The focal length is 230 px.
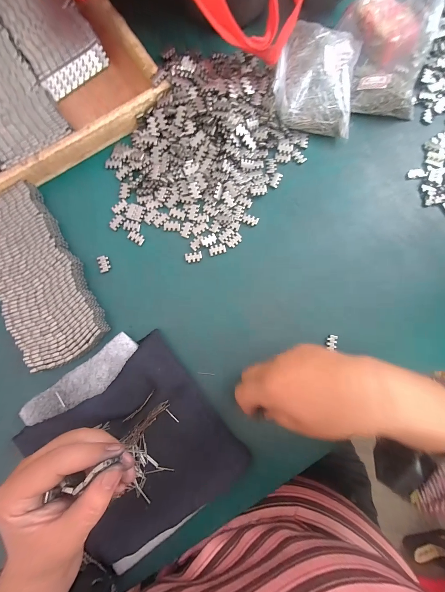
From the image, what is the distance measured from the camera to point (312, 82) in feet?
0.902

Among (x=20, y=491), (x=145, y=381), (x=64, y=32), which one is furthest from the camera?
(x=64, y=32)

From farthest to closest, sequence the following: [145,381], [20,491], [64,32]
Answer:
[64,32]
[145,381]
[20,491]

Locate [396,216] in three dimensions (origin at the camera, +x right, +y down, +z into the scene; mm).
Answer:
(224, -103, 293)

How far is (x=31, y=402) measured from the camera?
0.247 m

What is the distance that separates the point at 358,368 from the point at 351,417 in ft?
0.124

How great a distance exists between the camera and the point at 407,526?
825 mm

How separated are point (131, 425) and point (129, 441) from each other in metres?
0.015

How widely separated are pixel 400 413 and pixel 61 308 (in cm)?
32.7

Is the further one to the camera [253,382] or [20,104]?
[20,104]

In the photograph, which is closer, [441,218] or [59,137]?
[59,137]

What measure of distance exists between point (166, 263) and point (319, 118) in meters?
0.263

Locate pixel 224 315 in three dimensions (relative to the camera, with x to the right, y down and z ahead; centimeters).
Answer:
(0.2, 2.5, 28.0)

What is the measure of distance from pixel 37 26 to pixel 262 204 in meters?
0.349

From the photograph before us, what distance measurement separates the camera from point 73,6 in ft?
0.912

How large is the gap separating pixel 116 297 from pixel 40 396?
132mm

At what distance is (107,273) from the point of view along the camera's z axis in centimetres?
27.7

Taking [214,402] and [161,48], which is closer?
[214,402]

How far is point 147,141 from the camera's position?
0.929 feet

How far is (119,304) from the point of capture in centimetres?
27.5

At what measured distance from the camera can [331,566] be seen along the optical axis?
0.172 m

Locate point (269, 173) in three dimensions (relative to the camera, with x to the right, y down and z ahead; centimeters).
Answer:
(6.0, -15.8, 29.3)

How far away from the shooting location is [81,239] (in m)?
0.290
